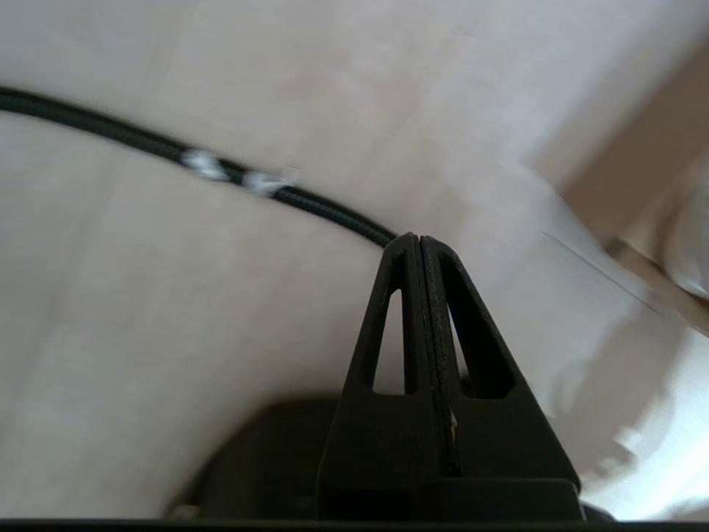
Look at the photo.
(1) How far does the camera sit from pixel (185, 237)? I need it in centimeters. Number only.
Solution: 52.9
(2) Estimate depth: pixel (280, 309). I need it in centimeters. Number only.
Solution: 56.9
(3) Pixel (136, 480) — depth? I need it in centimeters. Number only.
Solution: 73.8
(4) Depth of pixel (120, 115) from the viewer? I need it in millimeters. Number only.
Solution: 470
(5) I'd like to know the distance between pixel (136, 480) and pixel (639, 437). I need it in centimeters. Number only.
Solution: 73.3
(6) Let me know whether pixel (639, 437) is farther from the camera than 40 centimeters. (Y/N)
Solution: Y.
